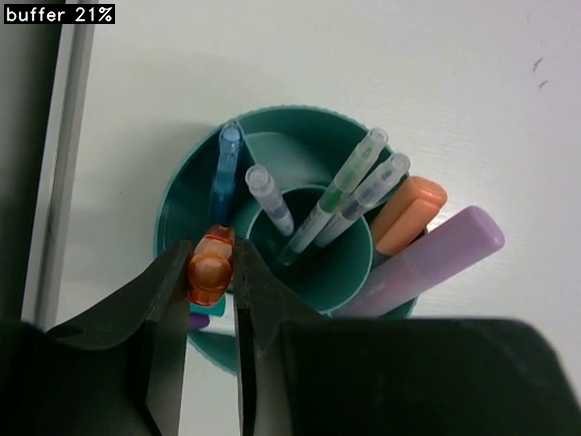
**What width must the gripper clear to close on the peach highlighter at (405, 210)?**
2.2 centimetres

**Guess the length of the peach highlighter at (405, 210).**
4.8 centimetres

